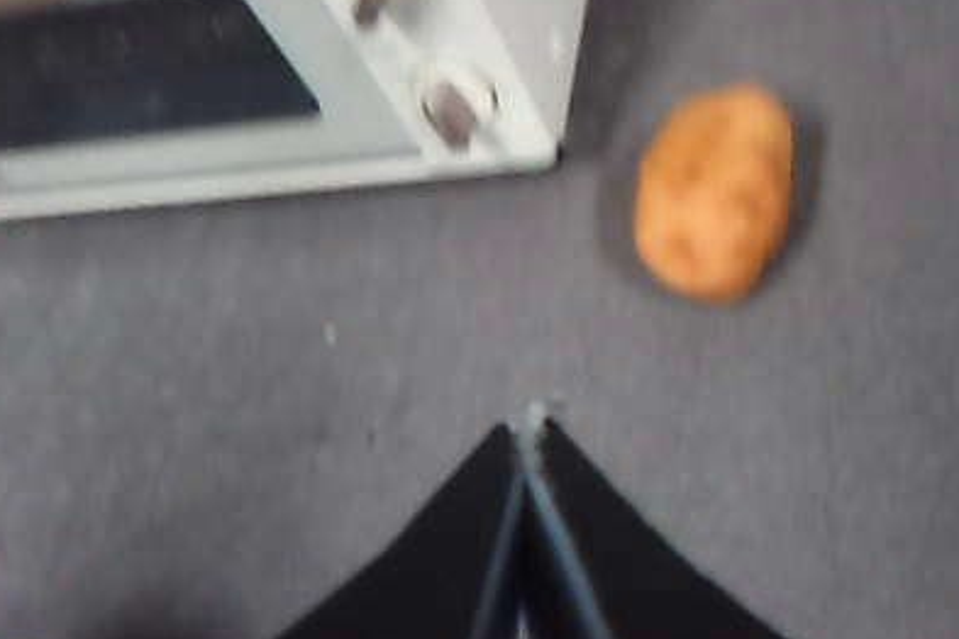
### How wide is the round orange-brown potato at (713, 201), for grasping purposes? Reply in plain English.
My estimate is 6.1 cm.

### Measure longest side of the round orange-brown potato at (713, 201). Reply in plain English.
Around 9.2 cm, longest side.

